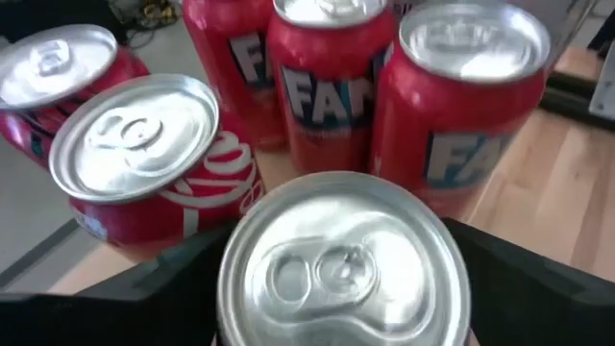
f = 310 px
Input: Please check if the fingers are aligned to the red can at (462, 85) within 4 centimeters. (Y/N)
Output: N
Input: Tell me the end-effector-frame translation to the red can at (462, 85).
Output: 4.3 centimeters right, 4.8 centimeters up and 1.5 centimeters forward
